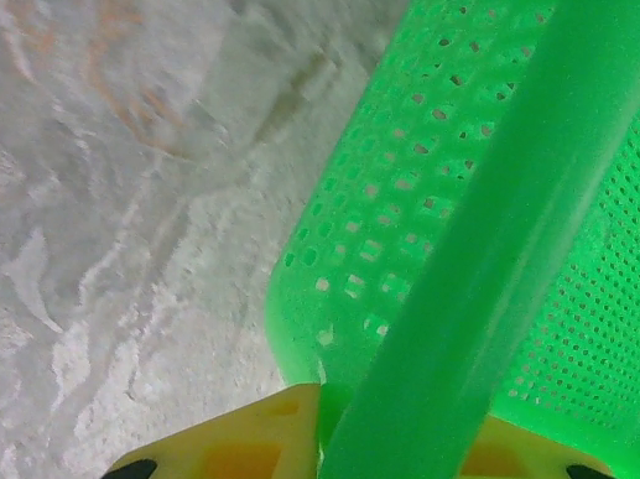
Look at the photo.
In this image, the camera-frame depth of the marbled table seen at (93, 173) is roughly 17.1 centimeters.
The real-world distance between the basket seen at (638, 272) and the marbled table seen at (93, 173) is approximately 23.8 centimeters.
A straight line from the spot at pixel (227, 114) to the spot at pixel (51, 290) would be 8.8 centimeters long.
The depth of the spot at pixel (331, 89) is 19.9 centimeters.
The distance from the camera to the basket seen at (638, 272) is 22.1 centimeters.
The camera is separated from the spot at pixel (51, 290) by 17.3 centimeters.
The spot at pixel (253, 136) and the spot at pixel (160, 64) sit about 4.1 centimeters from each other.
